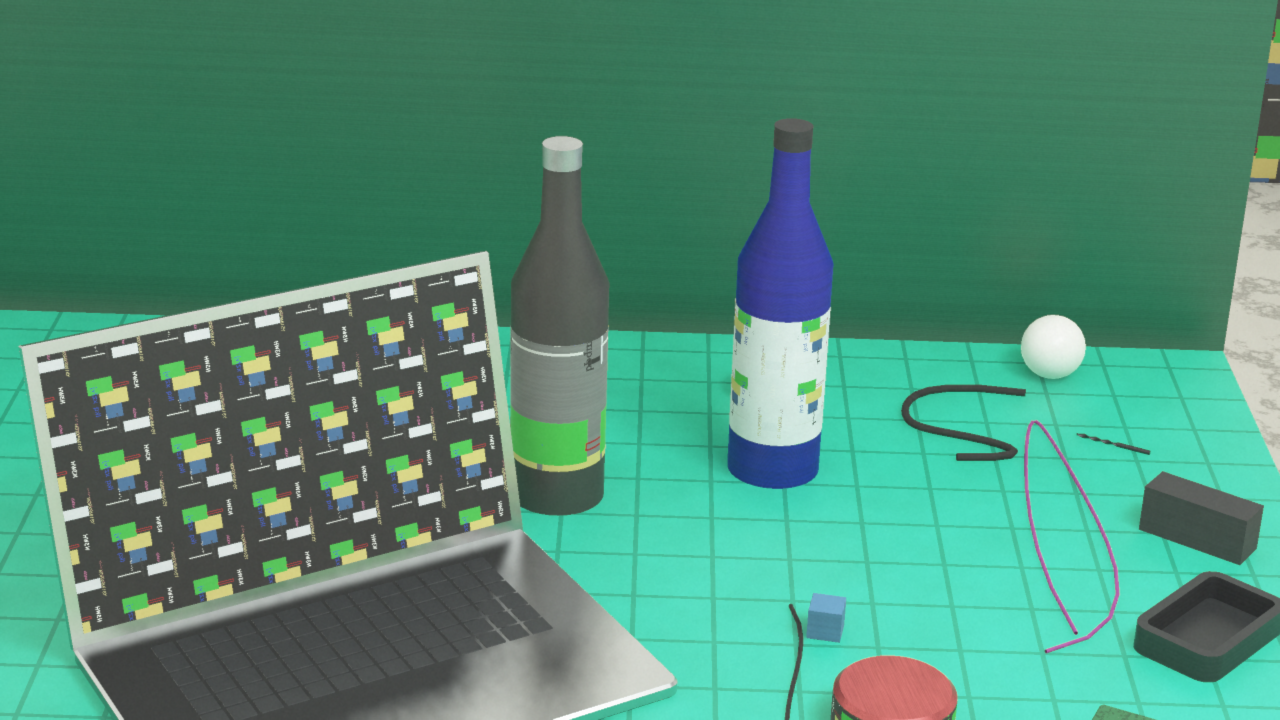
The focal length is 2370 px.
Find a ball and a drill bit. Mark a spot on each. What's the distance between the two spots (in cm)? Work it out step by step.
Ball: pixel (1053, 346), depth: about 209.5 cm
Drill bit: pixel (1116, 444), depth: about 201.5 cm
Offset in the image plane: about 9.2 cm
Depth offset = 209.5 - 201.5 = 8.0 cm
Distance = sqrt(offset in the image plane^2 + depth offset^2) = sqrt(9.2^2 + 8.0^2) = 12.2 cm
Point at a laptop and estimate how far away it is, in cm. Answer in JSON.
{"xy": [313, 515], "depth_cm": 175.3}
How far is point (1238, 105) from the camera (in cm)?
212.7
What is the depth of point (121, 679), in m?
1.643
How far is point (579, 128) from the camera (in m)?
2.147
